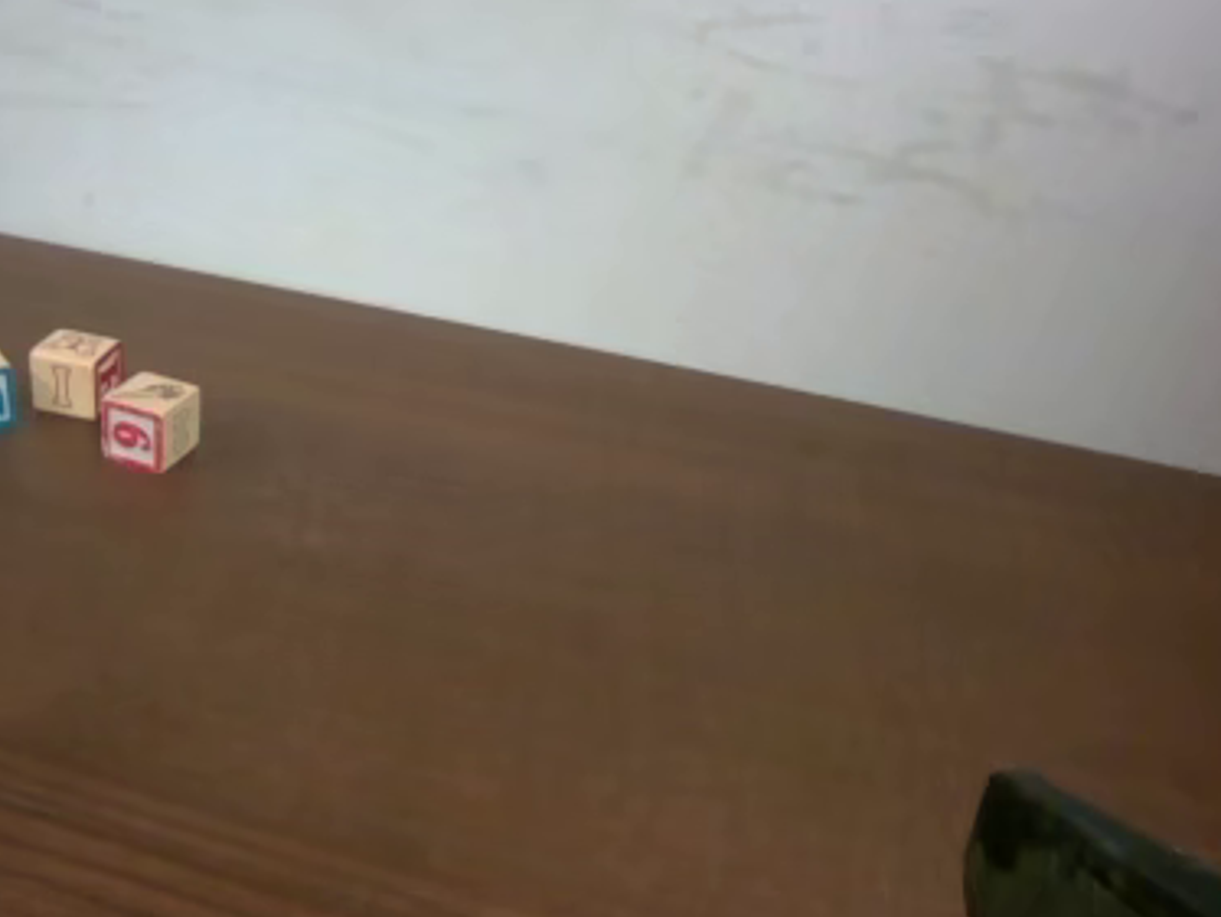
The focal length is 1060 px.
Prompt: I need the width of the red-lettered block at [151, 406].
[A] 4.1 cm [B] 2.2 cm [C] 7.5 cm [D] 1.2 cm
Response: A

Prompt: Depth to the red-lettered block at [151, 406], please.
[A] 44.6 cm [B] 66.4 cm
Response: A

